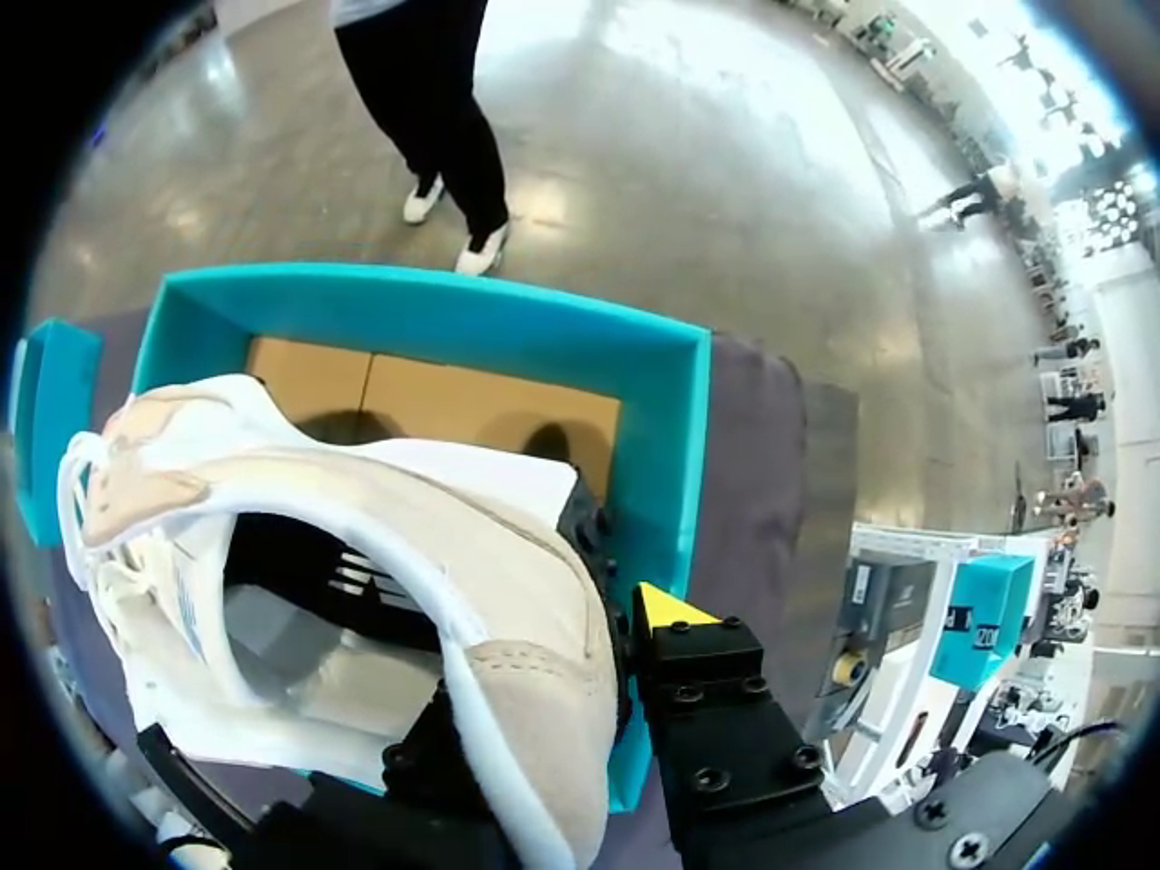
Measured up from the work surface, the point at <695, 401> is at 5 inches.
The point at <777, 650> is 0 inches above the work surface.
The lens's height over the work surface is 12 inches.
